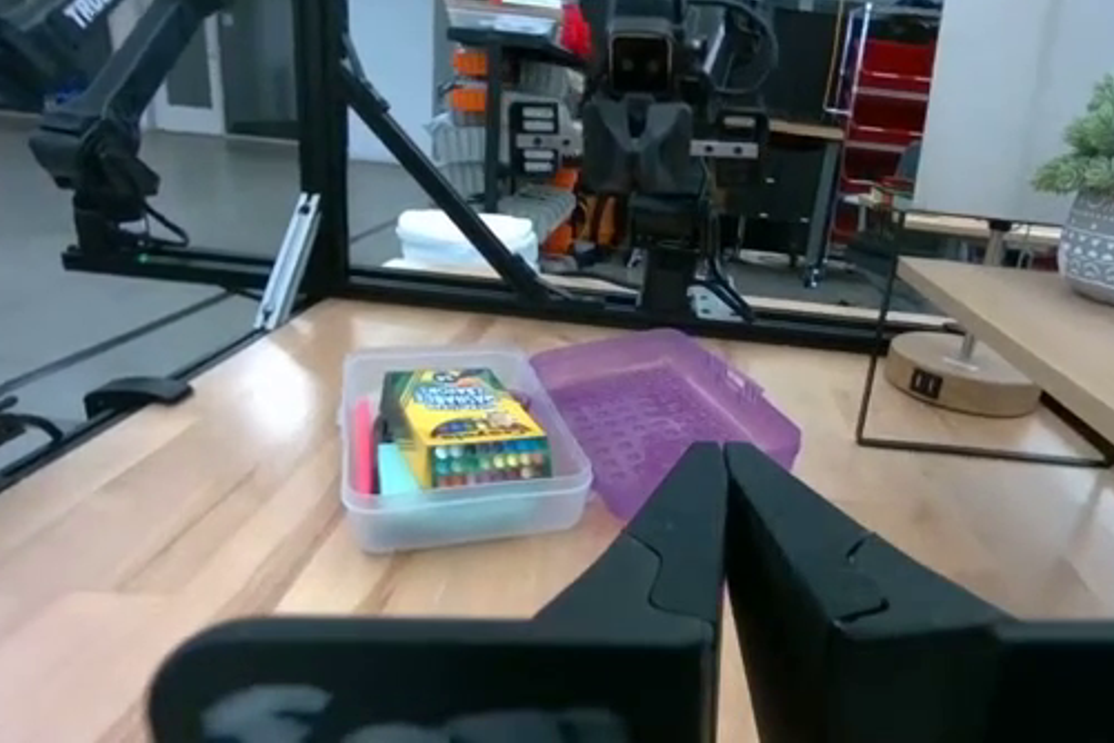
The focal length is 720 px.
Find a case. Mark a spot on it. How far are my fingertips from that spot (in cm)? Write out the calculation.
Where the fingertips would meet: at (718, 468), depth ≈ 10.9 cm
Case: at (468, 497), depth ≈ 37.0 cm
Ahead = object depth − fingertip depth = 37.0 − 10.9 = 26.1 cm
Right of the fingertips ≈ -10.4 cm
Down from the fingertips ≈ 6.0 cm
Distance = √(ahead² + right² + down²) = √(26.1² + (-10.4)² + 6.0²) = 28.7 cm
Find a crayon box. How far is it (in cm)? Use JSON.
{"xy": [463, 426], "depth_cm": 41.0}
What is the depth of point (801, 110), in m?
4.046
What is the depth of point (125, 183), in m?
0.735
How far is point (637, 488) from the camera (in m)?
0.420
